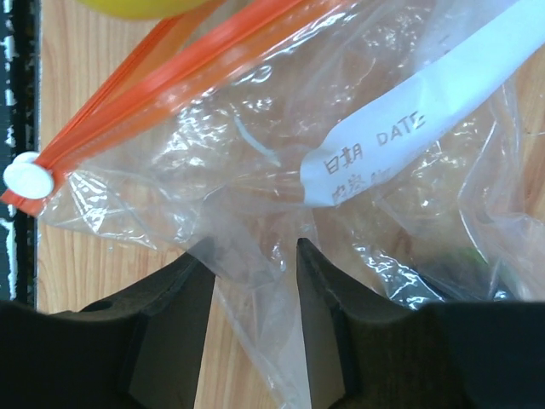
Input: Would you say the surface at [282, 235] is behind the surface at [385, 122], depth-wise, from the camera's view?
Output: yes
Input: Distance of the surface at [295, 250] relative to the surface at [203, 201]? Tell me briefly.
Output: Around 57 millimeters.
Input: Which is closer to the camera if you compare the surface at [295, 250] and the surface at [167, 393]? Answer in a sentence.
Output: The surface at [167, 393] is closest.
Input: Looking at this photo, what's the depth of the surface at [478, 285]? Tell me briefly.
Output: Around 196 millimeters.
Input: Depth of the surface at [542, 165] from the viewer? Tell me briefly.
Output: Somewhere near 181 millimeters.
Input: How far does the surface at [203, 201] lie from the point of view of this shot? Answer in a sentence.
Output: I'd say 176 millimeters.
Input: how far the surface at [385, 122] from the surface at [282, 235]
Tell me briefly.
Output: roughly 94 millimeters
